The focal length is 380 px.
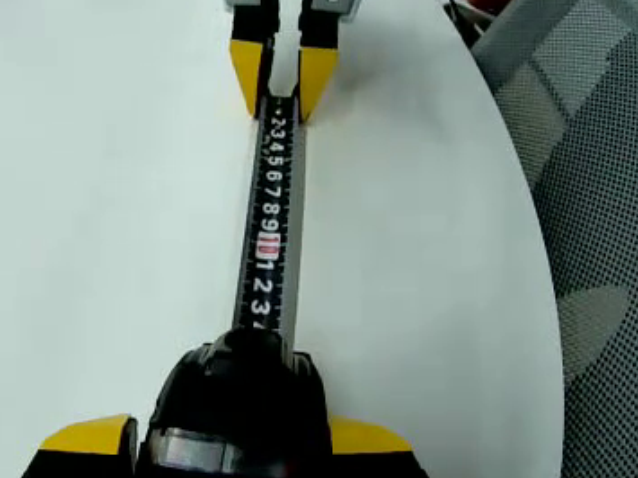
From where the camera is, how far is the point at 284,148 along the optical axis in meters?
0.22

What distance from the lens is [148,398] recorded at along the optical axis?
0.490 feet

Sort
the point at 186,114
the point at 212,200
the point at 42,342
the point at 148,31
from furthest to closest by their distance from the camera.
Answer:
the point at 148,31 > the point at 186,114 > the point at 212,200 > the point at 42,342

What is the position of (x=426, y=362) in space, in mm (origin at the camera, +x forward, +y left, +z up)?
(177, -55, -59)

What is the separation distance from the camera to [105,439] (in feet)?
0.25

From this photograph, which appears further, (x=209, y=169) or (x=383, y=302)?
(x=209, y=169)

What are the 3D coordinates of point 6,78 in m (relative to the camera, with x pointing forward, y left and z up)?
(0.257, 0.296, 0.166)

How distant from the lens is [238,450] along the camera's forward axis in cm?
6.8

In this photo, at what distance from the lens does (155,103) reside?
0.24 m

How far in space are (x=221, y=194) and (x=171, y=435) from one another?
156 mm

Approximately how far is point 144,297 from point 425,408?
0.15 m

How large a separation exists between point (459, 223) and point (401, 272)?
51 millimetres

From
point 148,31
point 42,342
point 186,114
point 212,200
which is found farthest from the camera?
point 148,31

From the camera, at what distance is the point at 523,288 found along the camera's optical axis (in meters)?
0.20

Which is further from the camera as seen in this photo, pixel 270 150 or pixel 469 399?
pixel 270 150

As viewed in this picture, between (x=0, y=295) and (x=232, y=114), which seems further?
(x=232, y=114)

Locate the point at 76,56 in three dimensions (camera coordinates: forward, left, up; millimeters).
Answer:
(271, 214, 174)

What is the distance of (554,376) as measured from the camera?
0.588 ft

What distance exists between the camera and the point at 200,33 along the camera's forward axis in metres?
0.29

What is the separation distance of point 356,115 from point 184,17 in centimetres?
20.7

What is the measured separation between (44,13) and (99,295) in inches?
16.65

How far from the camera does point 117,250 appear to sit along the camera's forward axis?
183 mm

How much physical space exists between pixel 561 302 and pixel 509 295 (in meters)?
0.05
